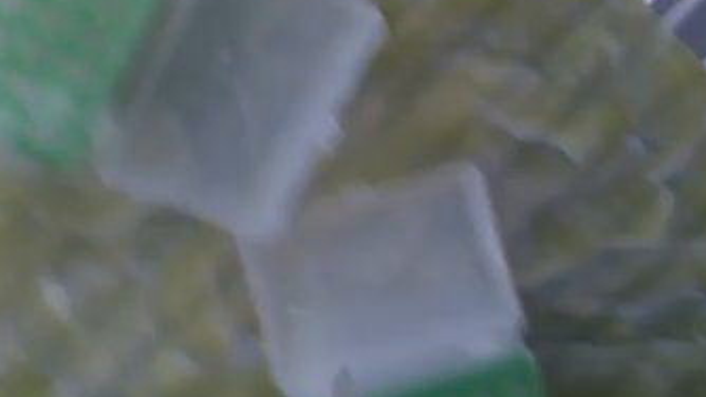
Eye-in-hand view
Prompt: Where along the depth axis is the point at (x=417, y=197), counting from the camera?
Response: 57.4 centimeters

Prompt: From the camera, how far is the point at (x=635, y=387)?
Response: 63.0 centimeters

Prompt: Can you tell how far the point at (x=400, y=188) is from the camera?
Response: 57.2 centimeters

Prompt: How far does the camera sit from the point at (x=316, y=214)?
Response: 57.3 centimeters

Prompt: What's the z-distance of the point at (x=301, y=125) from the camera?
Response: 55.4 centimeters

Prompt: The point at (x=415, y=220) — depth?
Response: 57.9 centimeters

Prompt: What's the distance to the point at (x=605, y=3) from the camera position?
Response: 54.4 centimeters

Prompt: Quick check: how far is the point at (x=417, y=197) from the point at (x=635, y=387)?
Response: 20.0 centimeters

